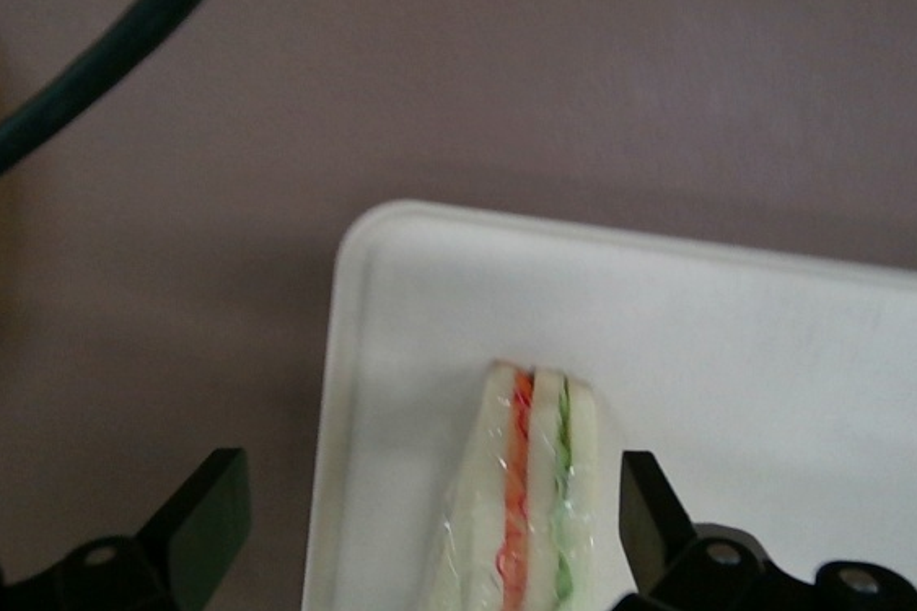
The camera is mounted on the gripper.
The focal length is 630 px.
fingertips to the cream tray at pixel (810, 396), forward component along the gripper's axis only?
Answer: 4.1 inches
What is the two-direction offset between the gripper axis and the sandwich at pixel (523, 510)?
Answer: right by 1.1 inches, down by 2.3 inches
Does the cream tray at pixel (810, 396) appear on the left or right relative to the tool tip?
Answer: right
gripper pushed 1.2 inches where it points... still short of the sandwich at pixel (523, 510)? Yes or no?
Answer: yes
